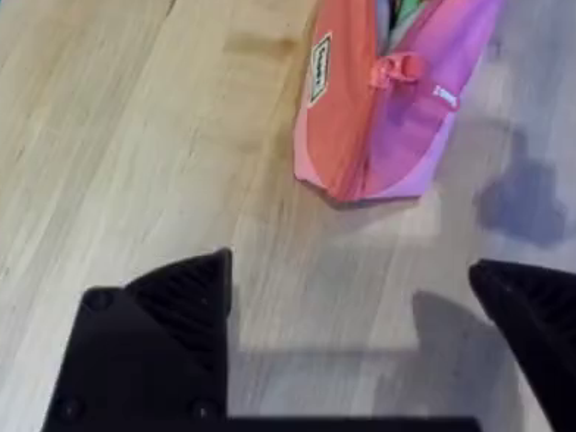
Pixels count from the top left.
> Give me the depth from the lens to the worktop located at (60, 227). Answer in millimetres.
308
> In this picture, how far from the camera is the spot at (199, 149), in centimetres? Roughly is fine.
33
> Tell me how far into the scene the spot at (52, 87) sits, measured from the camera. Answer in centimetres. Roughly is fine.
34
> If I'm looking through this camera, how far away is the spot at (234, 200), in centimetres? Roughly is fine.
32
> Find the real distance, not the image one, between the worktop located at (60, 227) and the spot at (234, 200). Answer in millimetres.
105
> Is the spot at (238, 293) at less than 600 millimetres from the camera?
yes
